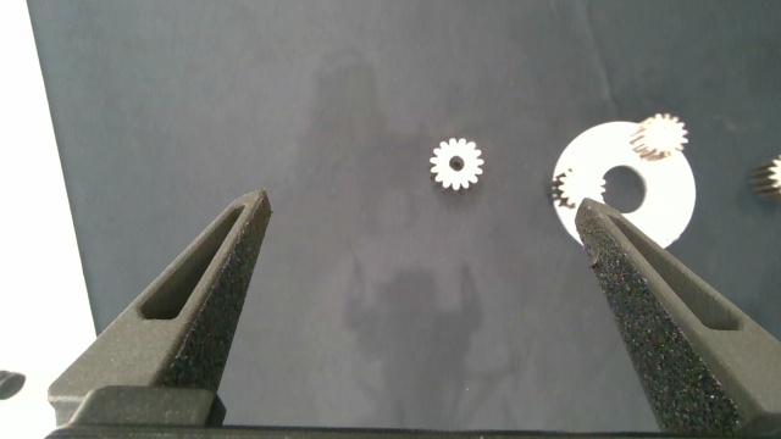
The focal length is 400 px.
For the smaller gear near column 457, row 160, the width is 5.0 centimeters.
